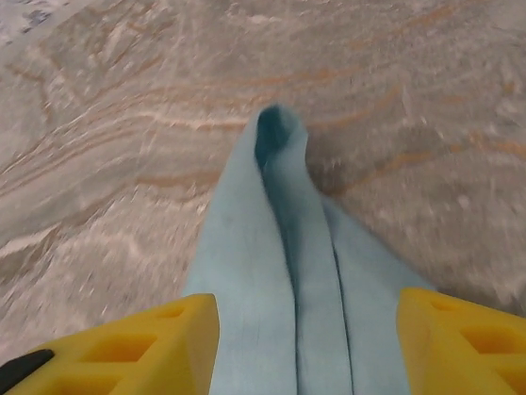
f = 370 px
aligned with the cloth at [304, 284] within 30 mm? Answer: Yep
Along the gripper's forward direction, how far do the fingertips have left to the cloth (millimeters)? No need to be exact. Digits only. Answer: 27
